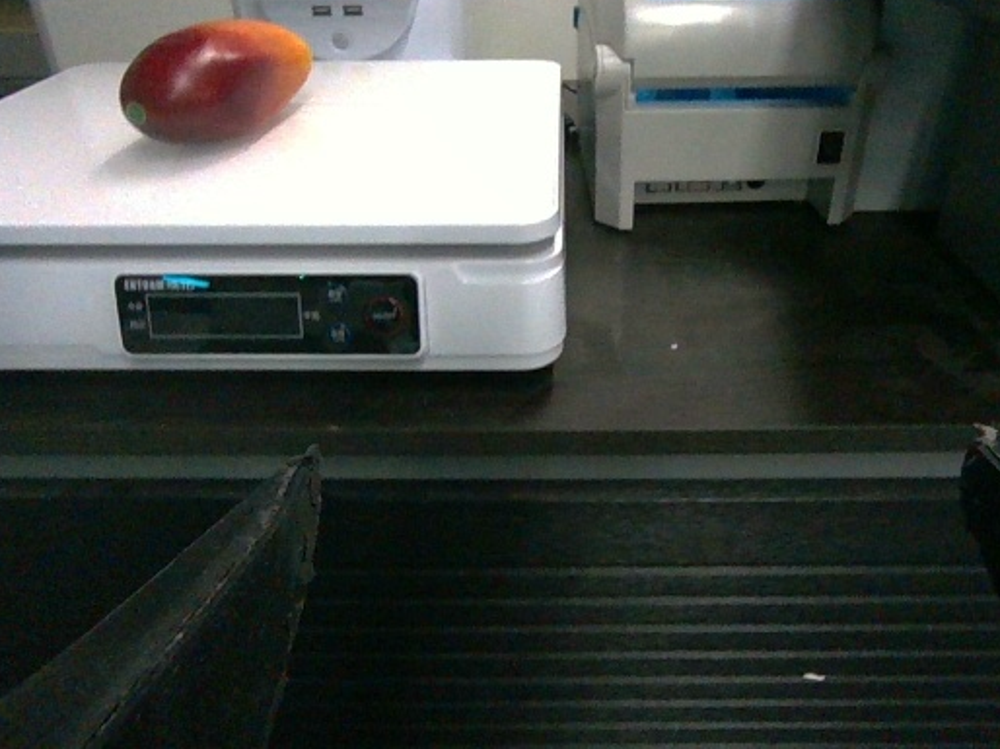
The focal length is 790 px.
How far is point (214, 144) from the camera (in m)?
0.415
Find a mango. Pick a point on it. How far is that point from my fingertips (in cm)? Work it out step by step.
Where the fingertips would meet: at (627, 477), depth ~ 10.1 cm
Mango: at (216, 80), depth ~ 38.7 cm
Ahead = object depth - fingertip depth = 38.7 - 10.1 = 28.6 cm
Right of the fingertips ~ -17.7 cm
Down from the fingertips ~ -13.1 cm
Straight-line distance = sqrt(ahead**2 + right**2 + down**2) = sqrt(28.6**2 + (-17.7)**2 + (-13.1)**2) = 36.1 cm
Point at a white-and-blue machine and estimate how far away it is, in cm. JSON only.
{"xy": [730, 71], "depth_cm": 47.2}
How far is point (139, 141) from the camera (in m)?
0.424
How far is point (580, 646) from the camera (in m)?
0.415
